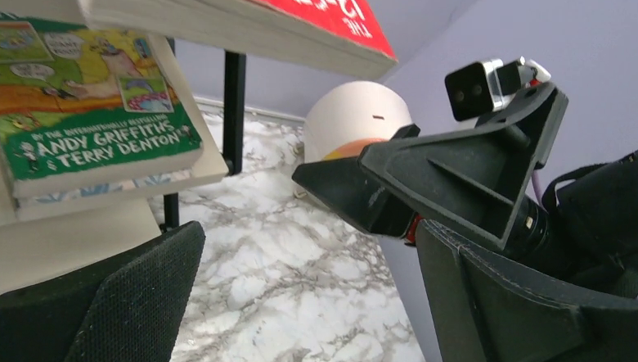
range to the surface at (439, 144) ... 177 millimetres.
less depth (the surface at (361, 24) vs the surface at (367, 302)) ... The surface at (361, 24).
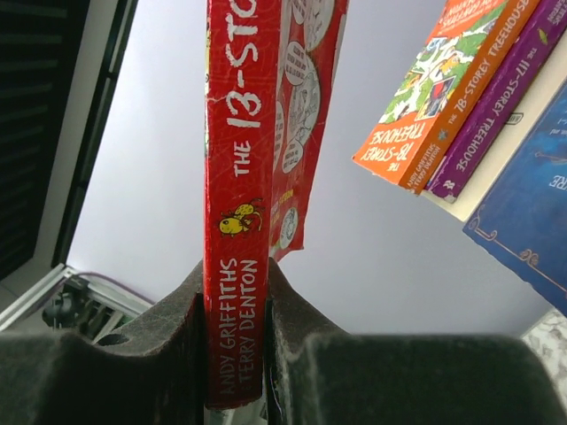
range to the surface at (276, 36) ... 81 millimetres.
less depth (the surface at (463, 73) vs the surface at (297, 297)) ... The surface at (297, 297).
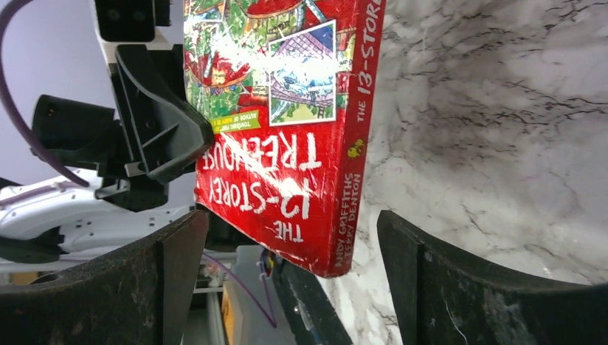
range to the surface at (98, 281) ... 69 millimetres.
less depth (the surface at (99, 34) vs the surface at (283, 327)) ... The surface at (99, 34).
